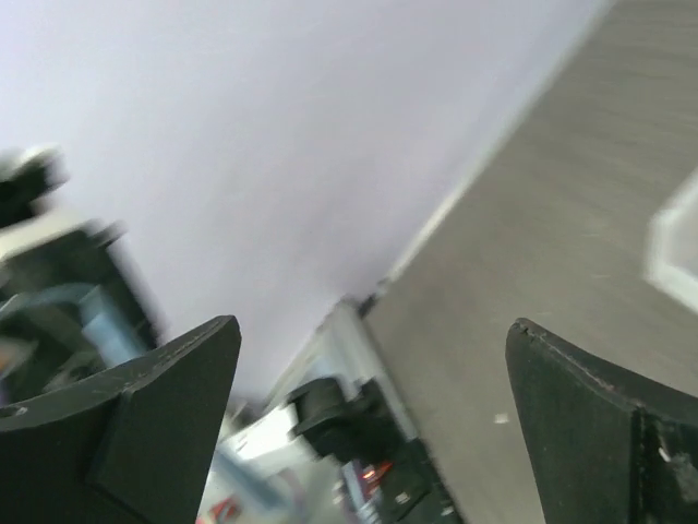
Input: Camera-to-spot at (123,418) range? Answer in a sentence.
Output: That's 0.084 m.
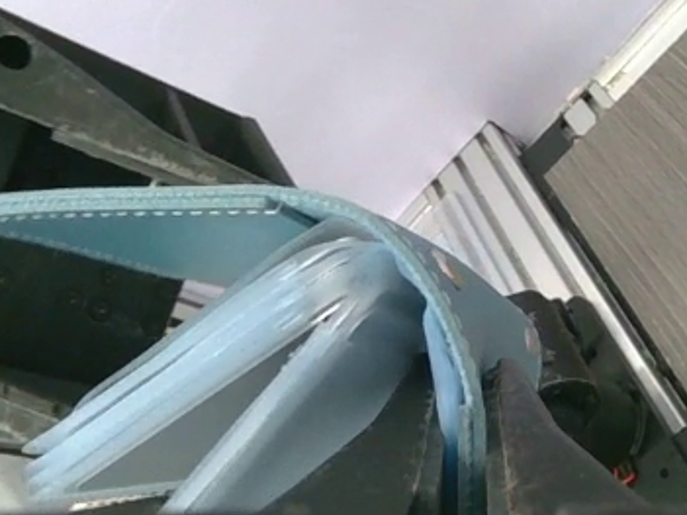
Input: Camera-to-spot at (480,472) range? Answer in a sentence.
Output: That's 0.095 m.
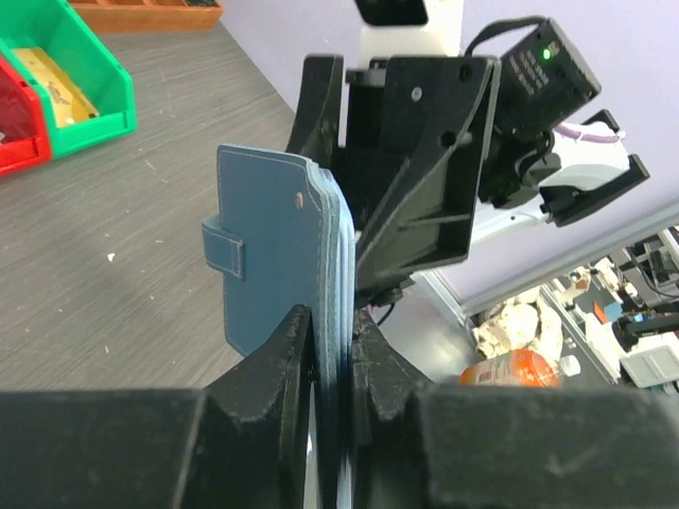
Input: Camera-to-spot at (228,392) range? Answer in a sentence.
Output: That's 0.078 m.
